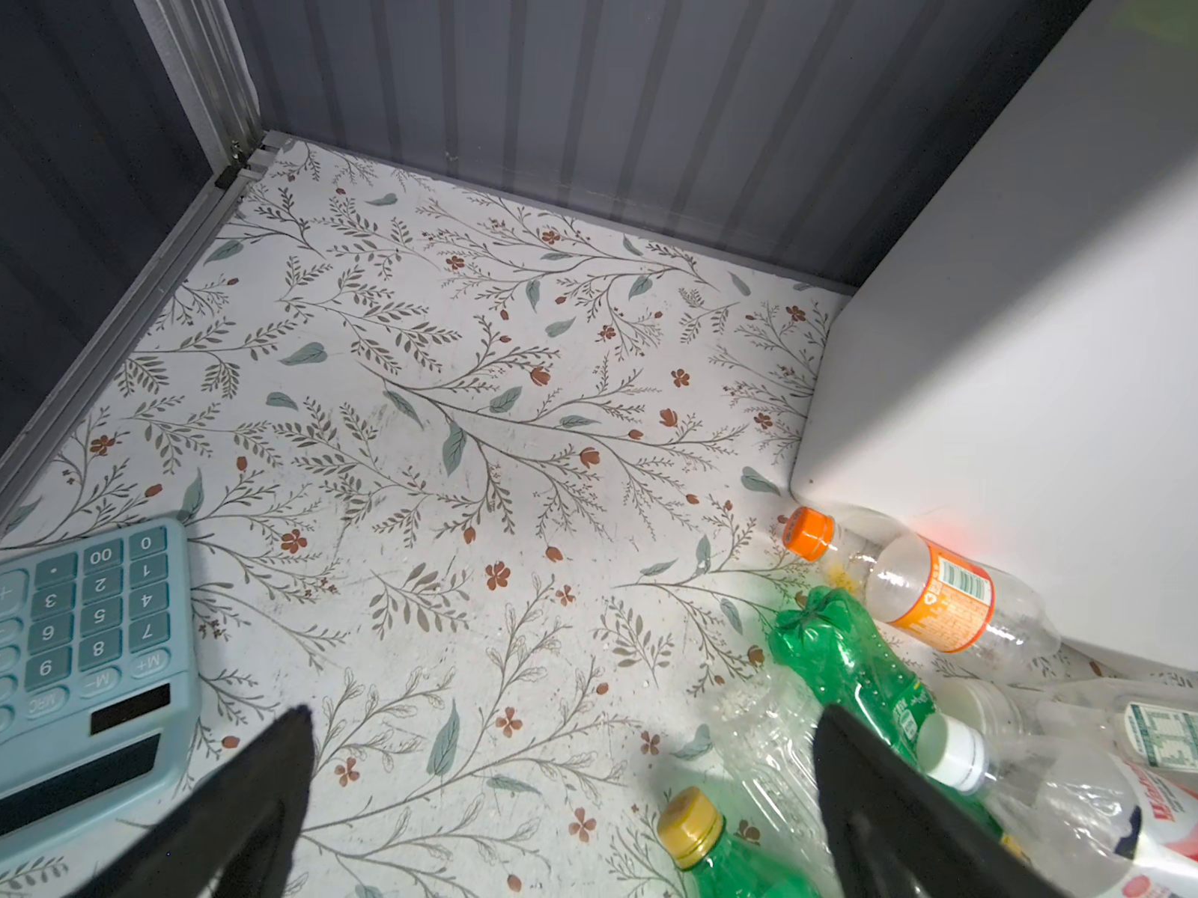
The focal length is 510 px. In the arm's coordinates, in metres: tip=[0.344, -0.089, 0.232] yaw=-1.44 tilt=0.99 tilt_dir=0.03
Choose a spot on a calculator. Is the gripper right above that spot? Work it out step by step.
Calculator: pixel (44, 724)
Where the gripper would land: (498, 755)
Gap right in the picture ~ -0.214 m
Gap up in the picture ~ 0.013 m
Picture right, in the arm's axes = (cos(yaw), sin(yaw)) = (cos(-1.44), sin(-1.44)) = (0.130, -0.991)
Picture up, in the arm's axes = (-sin(yaw), cos(yaw)) = (0.991, 0.130)
Move = gap right * picture right + gap up * picture up = -0.214 * (0.130, -0.991) + 0.013 * (0.991, 0.130) = (-0.015, 0.214) m
Target = tip + move = (0.344, -0.089) + (-0.015, 0.214) = (0.329, 0.125) m
Length of the move = sqrt((-0.015)**2 + 0.214**2) = 0.215 m
Lined up (within 0.02 m)? 0.215 >= 0.02, so no
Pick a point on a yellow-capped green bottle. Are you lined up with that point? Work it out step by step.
Yellow-capped green bottle: pixel (703, 837)
Where the gripper would land: (498, 755)
Gap right in the picture ~ 0.098 m
Gap up in the picture ~ -0.033 m
Picture right, in the arm's axes = (cos(yaw), sin(yaw)) = (cos(-1.44), sin(-1.44)) = (0.130, -0.991)
Picture up, in the arm's axes = (-sin(yaw), cos(yaw)) = (0.991, 0.130)
Move = gap right * picture right + gap up * picture up = 0.098 * (0.130, -0.991) + (-0.033) * (0.991, 0.130) = (-0.020, -0.101) m
Target = tip + move = (0.344, -0.089) + (-0.020, -0.101) = (0.324, -0.190) m
Length of the move = sqrt((-0.020)**2 + (-0.101)**2) = 0.103 m
Lined up (within 0.02 m)? 0.103 >= 0.02, so no
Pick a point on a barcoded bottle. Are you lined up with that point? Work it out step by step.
Barcoded bottle: pixel (958, 603)
Where the gripper would land: (498, 755)
Gap right in the picture ~ 0.263 m
Gap up in the picture ~ 0.070 m
Picture right, in the arm's axes = (cos(yaw), sin(yaw)) = (cos(-1.44), sin(-1.44)) = (0.130, -0.991)
Picture up, in the arm's axes = (-sin(yaw), cos(yaw)) = (0.991, 0.130)
Move = gap right * picture right + gap up * picture up = 0.263 * (0.130, -0.991) + 0.070 * (0.991, 0.130) = (0.104, -0.252) m
Target = tip + move = (0.344, -0.089) + (0.104, -0.252) = (0.448, -0.341) m
Length of the move = sqrt(0.104**2 + (-0.252)**2) = 0.273 m
Lined up (within 0.02 m)? 0.273 >= 0.02, so no
